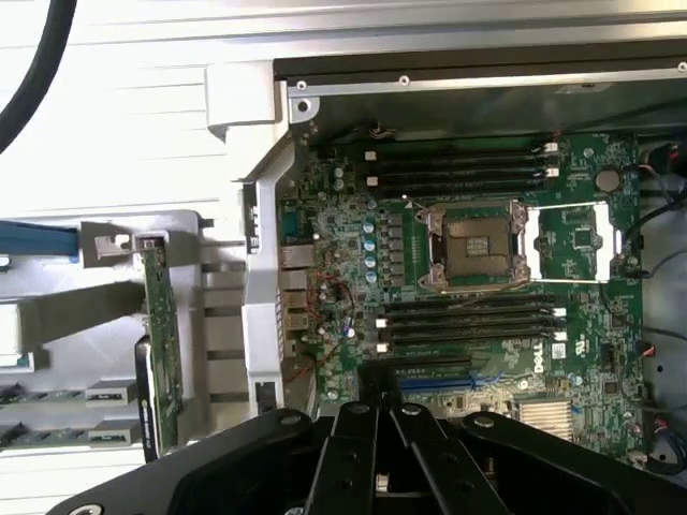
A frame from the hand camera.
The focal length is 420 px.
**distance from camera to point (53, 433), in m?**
Point (53, 433) sits about 0.370 m away.

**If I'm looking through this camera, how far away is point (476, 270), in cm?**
Estimated at 36.0 cm.

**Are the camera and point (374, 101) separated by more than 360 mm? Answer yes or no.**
No

